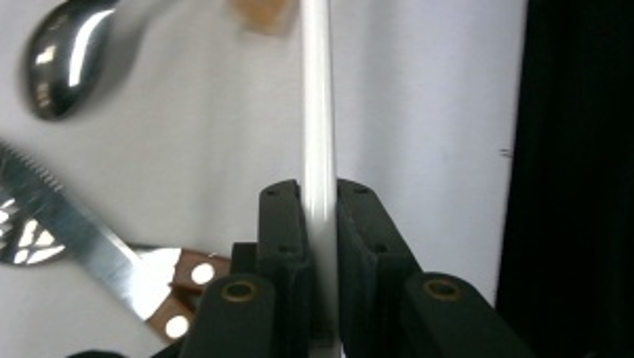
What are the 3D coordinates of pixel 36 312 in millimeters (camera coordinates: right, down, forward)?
(-95, 45, 145)

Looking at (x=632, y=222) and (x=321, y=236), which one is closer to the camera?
(x=321, y=236)

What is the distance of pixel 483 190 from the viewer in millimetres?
155

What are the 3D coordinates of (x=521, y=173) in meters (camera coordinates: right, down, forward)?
(0.094, -0.002, 0.221)

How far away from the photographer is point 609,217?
0.661ft

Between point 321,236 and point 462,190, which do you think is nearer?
point 321,236

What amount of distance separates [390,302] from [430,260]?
0.250ft

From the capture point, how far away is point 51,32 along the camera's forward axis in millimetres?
163

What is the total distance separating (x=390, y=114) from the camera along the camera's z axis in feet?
0.534

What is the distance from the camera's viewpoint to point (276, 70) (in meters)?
0.168

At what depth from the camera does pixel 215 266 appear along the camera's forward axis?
0.458 ft

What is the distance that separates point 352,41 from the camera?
0.171 meters

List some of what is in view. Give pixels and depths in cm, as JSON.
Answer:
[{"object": "thin white plastic rod", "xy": [319, 91], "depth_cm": 10.1}]

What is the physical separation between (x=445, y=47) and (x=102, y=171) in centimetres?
13.2

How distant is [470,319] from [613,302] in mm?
160

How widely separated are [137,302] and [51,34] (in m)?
0.105

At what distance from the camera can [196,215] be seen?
0.154m

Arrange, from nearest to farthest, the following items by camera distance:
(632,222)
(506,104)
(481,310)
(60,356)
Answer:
1. (481,310)
2. (60,356)
3. (506,104)
4. (632,222)
